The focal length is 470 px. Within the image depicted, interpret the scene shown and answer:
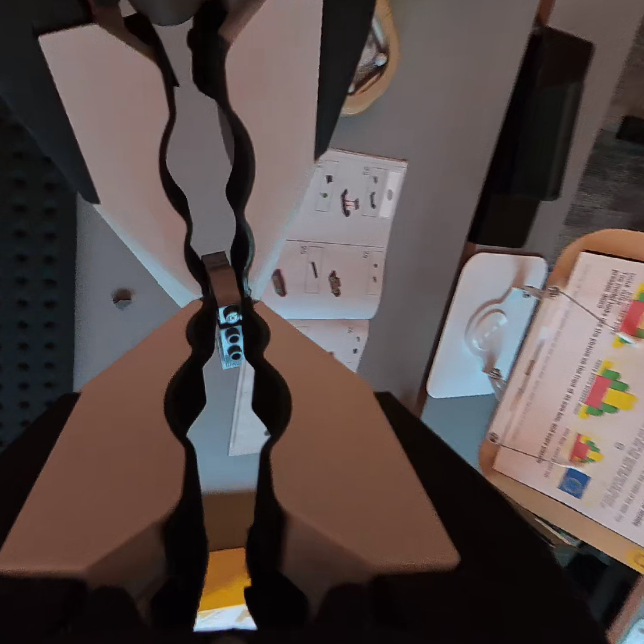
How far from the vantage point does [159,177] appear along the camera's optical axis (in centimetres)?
12.2

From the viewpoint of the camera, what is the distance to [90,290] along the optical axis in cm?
43.7

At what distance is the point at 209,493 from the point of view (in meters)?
0.605

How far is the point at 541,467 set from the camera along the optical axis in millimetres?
617

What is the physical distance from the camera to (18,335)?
39.4 centimetres

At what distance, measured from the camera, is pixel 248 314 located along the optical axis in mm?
123

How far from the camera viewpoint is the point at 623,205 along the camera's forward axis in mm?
2049

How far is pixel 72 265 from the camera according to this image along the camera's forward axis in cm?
40.3

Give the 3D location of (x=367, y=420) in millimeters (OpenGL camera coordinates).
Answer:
(7, -19, -91)

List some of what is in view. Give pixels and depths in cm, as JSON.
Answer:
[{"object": "brown brick", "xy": [217, 274], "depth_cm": 14.8}, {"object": "tan round model", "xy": [372, 74], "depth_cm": 47.5}, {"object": "open instruction booklet", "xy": [337, 243], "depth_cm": 57.4}]
